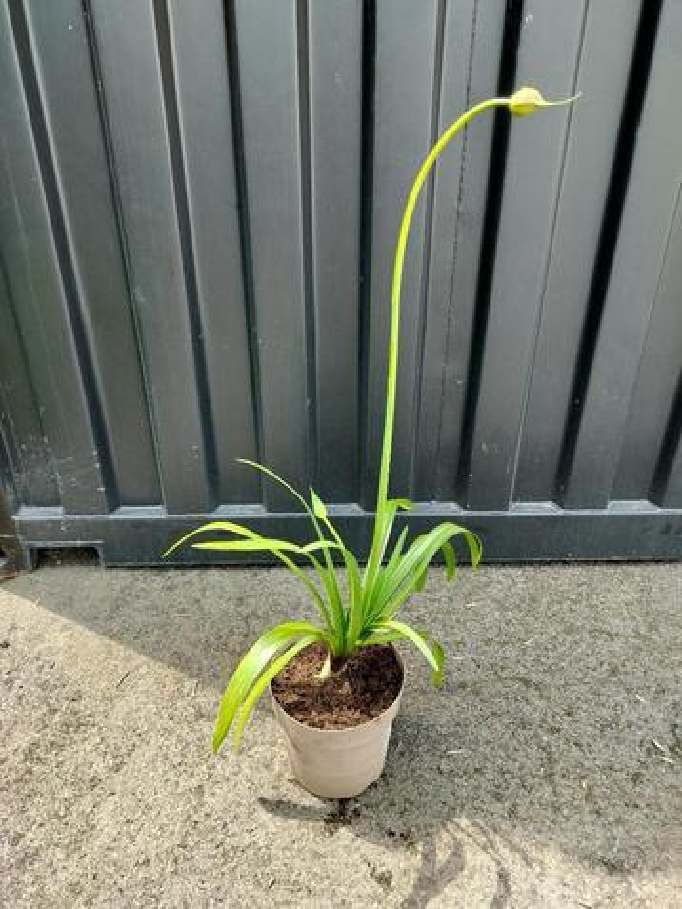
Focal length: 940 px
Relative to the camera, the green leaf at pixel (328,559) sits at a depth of 1.15m.
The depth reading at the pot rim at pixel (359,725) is 1.14m.
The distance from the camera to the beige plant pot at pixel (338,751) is 1.15m.
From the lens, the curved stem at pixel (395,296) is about 1.07m away.
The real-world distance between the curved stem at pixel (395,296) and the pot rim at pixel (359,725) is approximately 0.52m.
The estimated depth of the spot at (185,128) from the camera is 1.31m.
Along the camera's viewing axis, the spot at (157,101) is 1.29m out.
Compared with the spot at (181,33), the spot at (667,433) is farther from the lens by 0.31m.
